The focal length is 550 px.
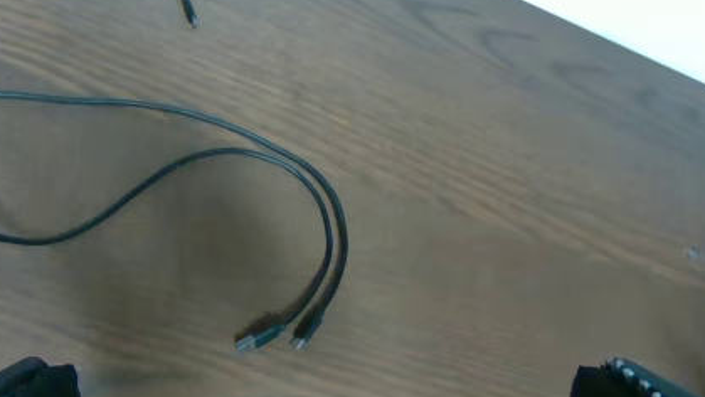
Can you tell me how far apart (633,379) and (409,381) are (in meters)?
0.335

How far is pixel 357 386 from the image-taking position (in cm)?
38.7

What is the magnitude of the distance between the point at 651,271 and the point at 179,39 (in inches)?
20.13

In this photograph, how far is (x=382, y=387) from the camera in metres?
0.394

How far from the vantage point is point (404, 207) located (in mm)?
476

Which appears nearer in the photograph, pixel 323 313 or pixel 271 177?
pixel 323 313

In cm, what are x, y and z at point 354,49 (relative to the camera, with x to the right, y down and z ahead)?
(0.1, -14.7, 54.0)

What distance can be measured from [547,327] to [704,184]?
35.2cm

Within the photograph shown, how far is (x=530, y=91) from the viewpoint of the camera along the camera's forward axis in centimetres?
62.5

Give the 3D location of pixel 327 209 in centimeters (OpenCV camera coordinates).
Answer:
(-2.1, 0.9, 44.3)

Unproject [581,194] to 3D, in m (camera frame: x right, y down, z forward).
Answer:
(0.237, -0.005, 0.579)

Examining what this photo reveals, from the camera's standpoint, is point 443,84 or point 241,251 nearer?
point 241,251

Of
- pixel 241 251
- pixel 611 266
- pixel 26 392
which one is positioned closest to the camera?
pixel 26 392

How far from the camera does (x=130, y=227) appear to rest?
37.1 cm

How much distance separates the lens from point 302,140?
1.524 ft

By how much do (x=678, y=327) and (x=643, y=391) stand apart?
0.548 metres

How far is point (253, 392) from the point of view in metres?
0.356

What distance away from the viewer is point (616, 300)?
52.9 cm

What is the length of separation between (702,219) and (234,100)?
1.802 ft

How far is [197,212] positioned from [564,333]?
329 millimetres

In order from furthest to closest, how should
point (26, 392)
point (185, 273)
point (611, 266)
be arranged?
point (611, 266), point (185, 273), point (26, 392)

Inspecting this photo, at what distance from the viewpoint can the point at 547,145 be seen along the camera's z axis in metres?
0.593

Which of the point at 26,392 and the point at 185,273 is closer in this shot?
the point at 26,392
